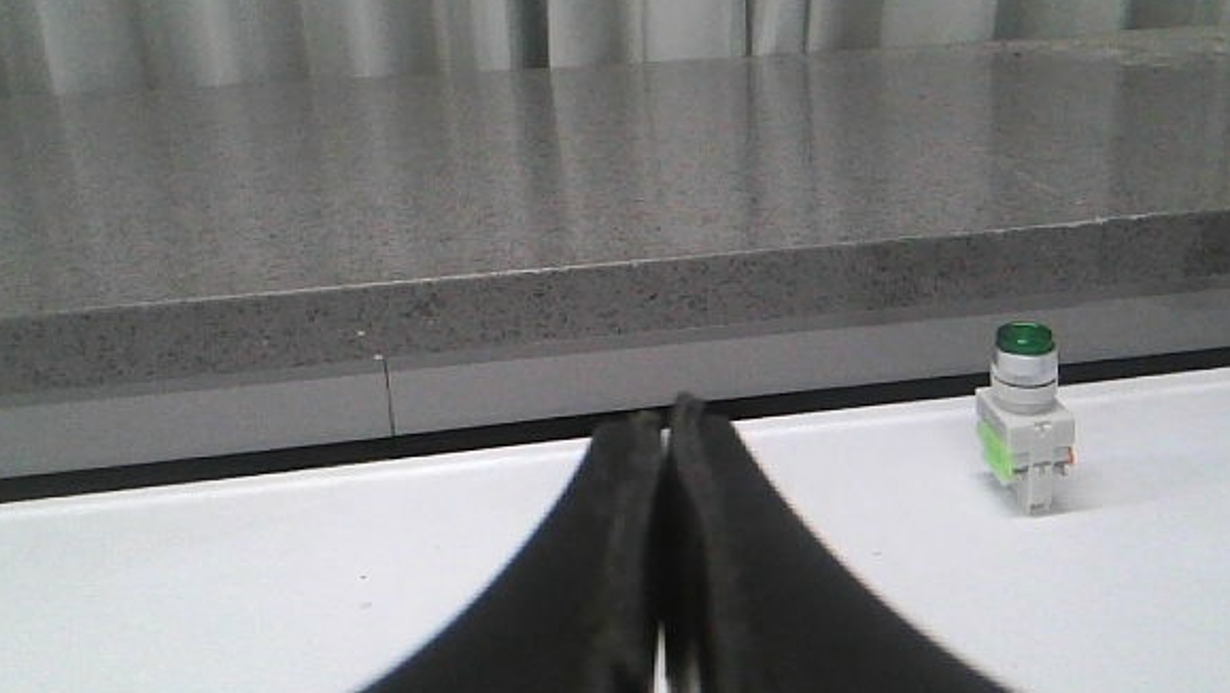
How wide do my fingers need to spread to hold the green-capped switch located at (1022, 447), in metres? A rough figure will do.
The green-capped switch located at (1022, 447): about 0.04 metres.

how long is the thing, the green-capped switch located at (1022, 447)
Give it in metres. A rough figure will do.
That's around 0.08 metres.

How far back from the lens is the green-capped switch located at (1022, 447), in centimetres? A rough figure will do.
Close to 45 centimetres.

